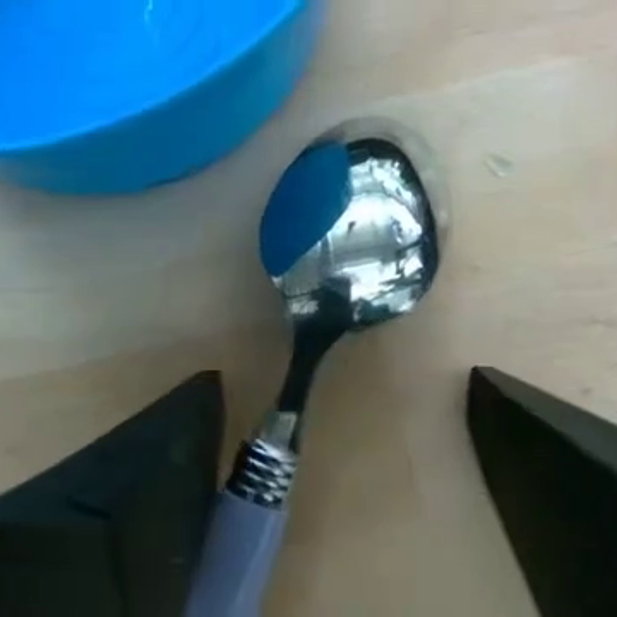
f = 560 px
Distance from the fingertips to the blue-handled spoon at 341,232: 3.3 cm.
Lining the jaws up with the blue bowl at 14,77 requires a translation of 7.5 cm left and 6.0 cm up.
The along-axis distance from the fingertips to the blue bowl at 14,77 works out to 3.7 cm.
